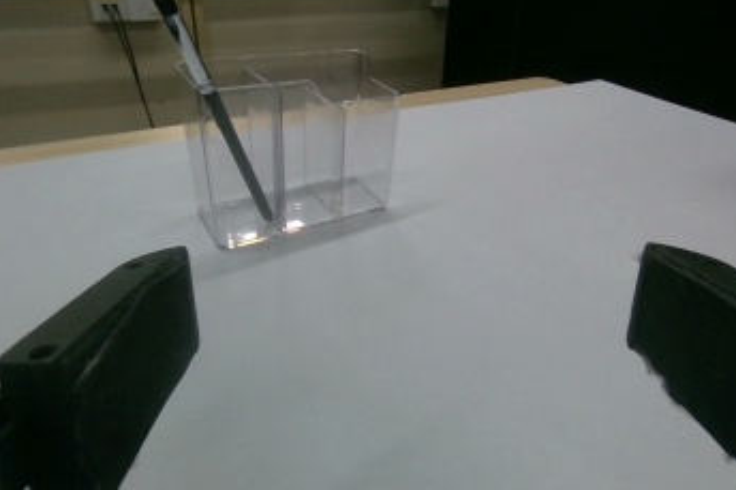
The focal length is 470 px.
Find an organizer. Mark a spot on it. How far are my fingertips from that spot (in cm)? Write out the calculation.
Where the fingertips would meet: pixel (406, 264), depth: about 11.4 cm
Organizer: pixel (311, 108), depth: about 26.7 cm
Ahead = object depth - fingertip depth = 26.7 - 11.4 = 15.3 cm
Right of the fingertips: about -4.1 cm
Down from the fingertips: about -8.0 cm
Distance = sqrt(ahead^2 + right^2 + down^2) = sqrt(15.3^2 + (-4.1)^2 + (-8.0)^2) = 17.7 cm
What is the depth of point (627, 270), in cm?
29.9
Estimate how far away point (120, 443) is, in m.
0.063
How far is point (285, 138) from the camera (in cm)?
26.9
